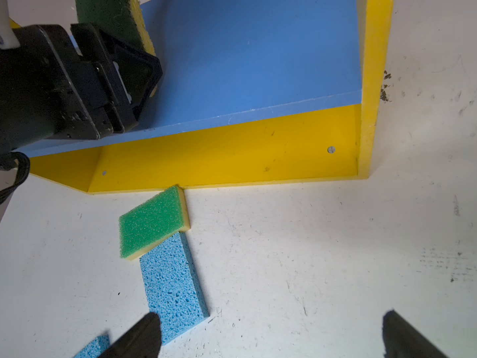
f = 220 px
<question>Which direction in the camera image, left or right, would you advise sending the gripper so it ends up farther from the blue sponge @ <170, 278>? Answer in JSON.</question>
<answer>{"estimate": "right"}</answer>
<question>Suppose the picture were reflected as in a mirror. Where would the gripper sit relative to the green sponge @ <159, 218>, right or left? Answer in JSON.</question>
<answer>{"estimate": "left"}</answer>
